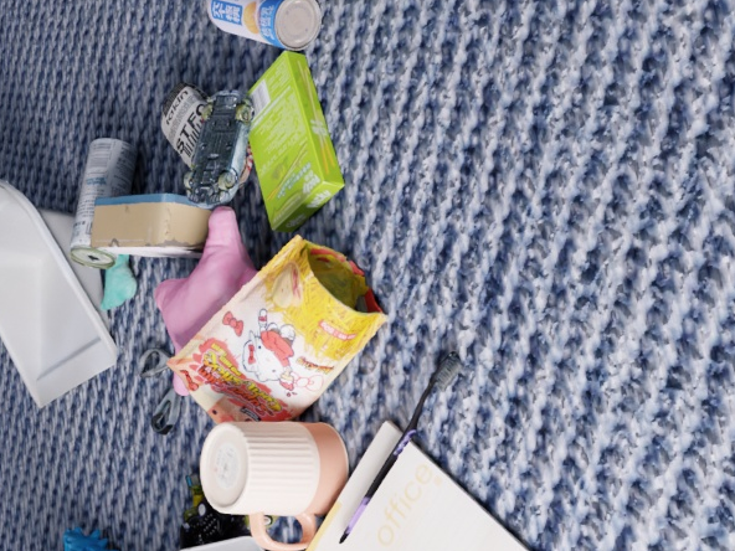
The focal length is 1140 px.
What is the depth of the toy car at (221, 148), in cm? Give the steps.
Endpoints: (236, 91), (206, 206)
True size ≈ 11.7 cm
Size in the image = √((236 - 206)² + (206 - 91)²) = 119 px
Distance from the camera = focal length × true size / size in the image = 1140 × 11.7 / 119 = 112.1 cm
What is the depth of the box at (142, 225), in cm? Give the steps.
Endpoints: (92, 221), (208, 228)
True size ≈ 12.4 cm
Size in the image = √((208 - 92)² + (228 - 221)²) = 116 px
Distance from the camera = focal length × true size / size in the image = 1140 × 12.4 / 116 = 121.9 cm
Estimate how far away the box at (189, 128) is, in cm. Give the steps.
Endpoints: (222, 90), (222, 190)
True size ≈ 10.5 cm
Size in the image = 190 - 90 = 100 px
Distance from the camera = focal length × true size / size in the image = 1140 × 10.5 / 100 = 119.7 cm
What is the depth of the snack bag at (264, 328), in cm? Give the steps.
Endpoints: (359, 267), (210, 416)
True size ≈ 19.0 cm
Size in the image = √((359 - 210)² + (416 - 267)²) = 211 px
Distance from the camera = focal length × true size / size in the image = 1140 × 19.0 / 211 = 102.7 cm
